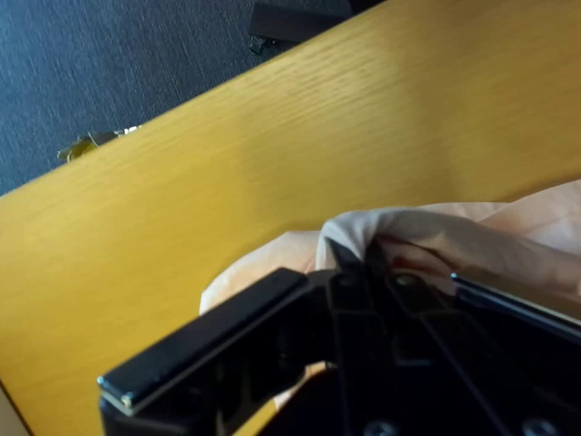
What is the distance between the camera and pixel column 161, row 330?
10.4 centimetres.

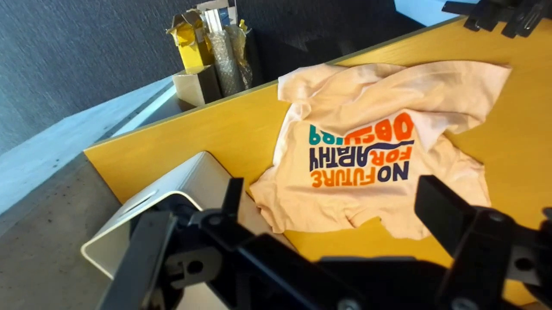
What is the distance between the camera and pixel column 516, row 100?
54.4 centimetres.

